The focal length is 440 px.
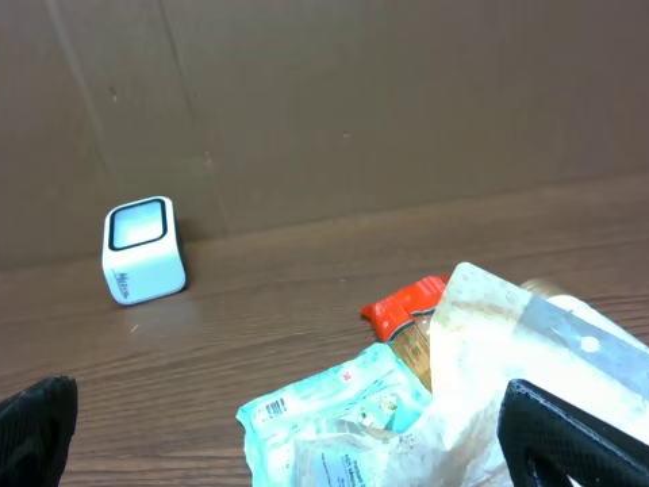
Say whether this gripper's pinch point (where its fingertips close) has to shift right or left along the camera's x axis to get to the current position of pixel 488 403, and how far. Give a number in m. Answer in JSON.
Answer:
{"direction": "right", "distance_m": 0.088}

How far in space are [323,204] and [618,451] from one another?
1.890 ft

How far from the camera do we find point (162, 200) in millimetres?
560

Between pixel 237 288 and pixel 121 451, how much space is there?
222mm

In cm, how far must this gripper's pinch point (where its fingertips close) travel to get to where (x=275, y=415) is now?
22.5

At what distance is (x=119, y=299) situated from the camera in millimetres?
504

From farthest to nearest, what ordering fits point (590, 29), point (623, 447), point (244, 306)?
point (590, 29)
point (244, 306)
point (623, 447)

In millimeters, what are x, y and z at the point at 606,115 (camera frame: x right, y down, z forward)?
(353, -161, 580)

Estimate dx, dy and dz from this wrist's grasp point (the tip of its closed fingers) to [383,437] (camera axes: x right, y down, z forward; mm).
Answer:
(37, 62, 126)

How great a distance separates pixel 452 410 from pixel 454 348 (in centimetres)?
5.2

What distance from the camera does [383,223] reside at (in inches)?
23.41

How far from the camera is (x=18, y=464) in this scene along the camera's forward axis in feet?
0.24

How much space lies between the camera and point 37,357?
0.44 meters

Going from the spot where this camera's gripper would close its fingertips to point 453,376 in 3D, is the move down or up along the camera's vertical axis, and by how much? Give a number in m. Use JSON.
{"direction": "down", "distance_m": 0.037}

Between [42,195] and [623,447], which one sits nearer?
[623,447]

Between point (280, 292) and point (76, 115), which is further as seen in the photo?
point (76, 115)

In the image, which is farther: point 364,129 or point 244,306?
point 364,129

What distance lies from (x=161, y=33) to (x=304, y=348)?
424 mm

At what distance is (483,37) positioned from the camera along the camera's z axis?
0.54m

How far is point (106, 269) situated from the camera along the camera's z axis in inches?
19.35

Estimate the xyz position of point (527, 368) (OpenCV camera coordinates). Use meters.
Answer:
(0.109, 0.067, 0.245)

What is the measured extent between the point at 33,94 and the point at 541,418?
2.264 feet

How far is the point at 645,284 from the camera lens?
0.40m

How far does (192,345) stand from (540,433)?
38.2 centimetres

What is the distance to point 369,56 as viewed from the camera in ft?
1.79

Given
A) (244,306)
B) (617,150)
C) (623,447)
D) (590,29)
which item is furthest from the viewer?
(617,150)

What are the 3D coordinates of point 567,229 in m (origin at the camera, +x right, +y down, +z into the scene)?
(0.266, -0.016, 0.506)
